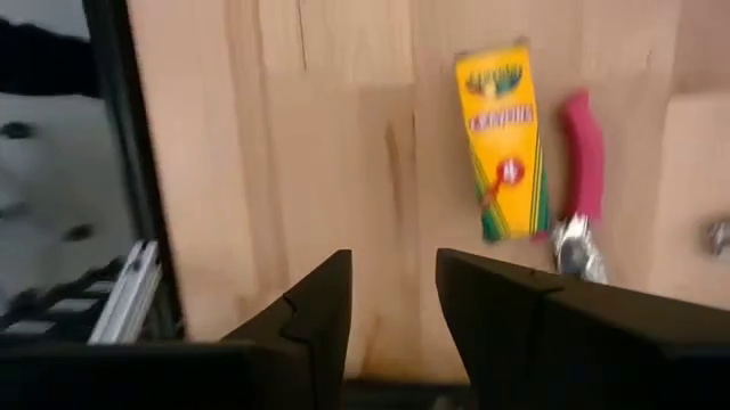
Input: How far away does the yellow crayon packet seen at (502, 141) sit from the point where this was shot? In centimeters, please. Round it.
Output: The depth is 19cm.
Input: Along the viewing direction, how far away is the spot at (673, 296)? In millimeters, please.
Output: 226mm.
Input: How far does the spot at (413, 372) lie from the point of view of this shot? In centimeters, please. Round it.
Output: Close to 26cm.
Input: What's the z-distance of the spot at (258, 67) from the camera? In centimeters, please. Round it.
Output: It's 24cm away.
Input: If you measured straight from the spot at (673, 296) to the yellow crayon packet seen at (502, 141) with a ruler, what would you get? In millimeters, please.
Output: approx 152mm
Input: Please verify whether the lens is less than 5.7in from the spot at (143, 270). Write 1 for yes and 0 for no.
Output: 0
